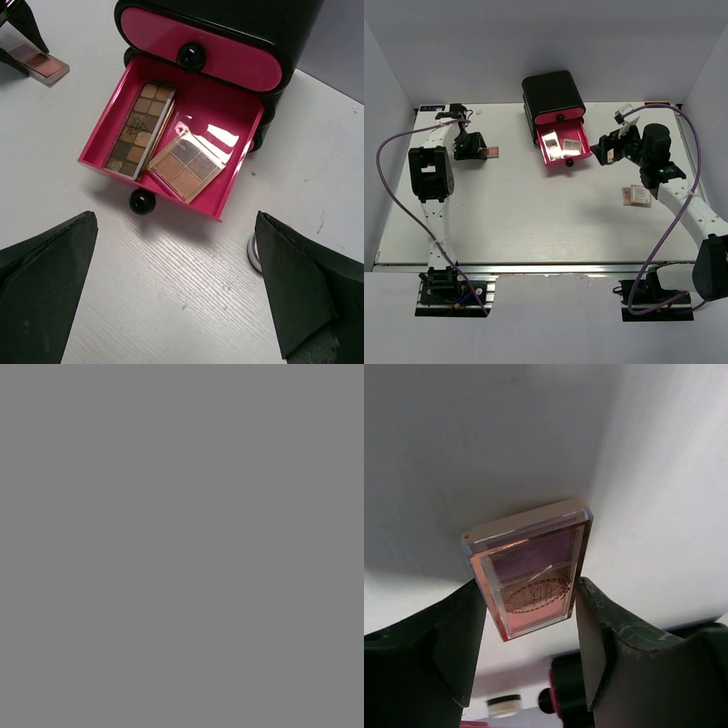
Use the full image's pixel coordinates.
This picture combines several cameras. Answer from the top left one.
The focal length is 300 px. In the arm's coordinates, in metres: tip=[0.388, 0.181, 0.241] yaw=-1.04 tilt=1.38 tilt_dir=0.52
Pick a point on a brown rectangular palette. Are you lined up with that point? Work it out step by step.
Brown rectangular palette: pixel (139, 127)
Going straight down, the gripper lands at: (176, 290)
Error right in the image ≈ -0.049 m
Error up in the image ≈ 0.176 m
Image right, in the arm's axes = (cos(yaw), sin(yaw)) = (cos(-1.04), sin(-1.04)) = (0.506, -0.862)
Image up, in the arm's axes = (-sin(yaw), cos(yaw)) = (0.862, 0.506)
Move = error right · image right + error up · image up = -0.049 · (0.506, -0.862) + 0.176 · (0.862, 0.506) = (0.127, 0.131) m
Target = tip + move = (0.388, 0.181) + (0.127, 0.131) = (0.515, 0.312) m
Length of the move = √(0.127² + 0.131²) = 0.182 m
Lined up (within 0.02 m)? 0.182 ≥ 0.02, so no
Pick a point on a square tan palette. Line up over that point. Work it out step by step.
Square tan palette: pixel (186, 161)
Going straight down, the gripper lands at: (176, 290)
Error right in the image ≈ 0.008 m
Error up in the image ≈ 0.134 m
Image right, in the arm's axes = (cos(yaw), sin(yaw)) = (cos(-1.04), sin(-1.04)) = (0.506, -0.862)
Image up, in the arm's axes = (-sin(yaw), cos(yaw)) = (0.862, 0.506)
Move = error right · image right + error up · image up = 0.008 · (0.506, -0.862) + 0.134 · (0.862, 0.506) = (0.120, 0.061) m
Target = tip + move = (0.388, 0.181) + (0.120, 0.061) = (0.508, 0.242) m
Length of the move = √(0.120² + 0.061²) = 0.135 m
Already lined up (within 0.02 m)? 0.135 ≥ 0.02, so no
